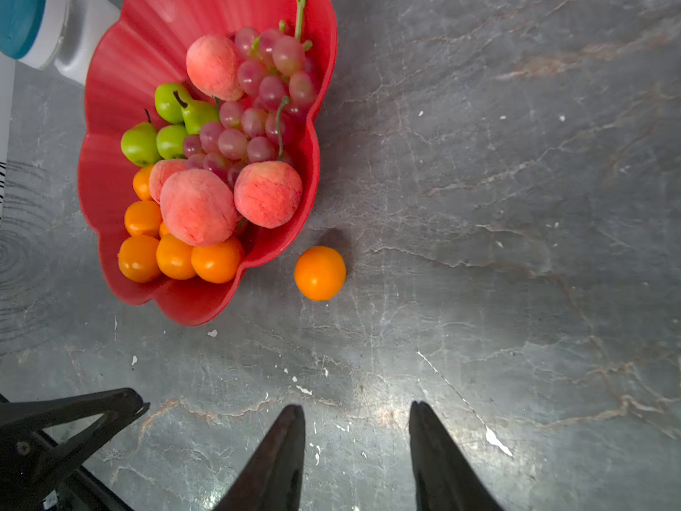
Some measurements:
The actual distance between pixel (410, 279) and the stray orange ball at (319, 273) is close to 56 mm.
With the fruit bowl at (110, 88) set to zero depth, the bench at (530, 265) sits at -111 mm.
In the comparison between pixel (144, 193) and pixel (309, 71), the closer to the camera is pixel (309, 71).
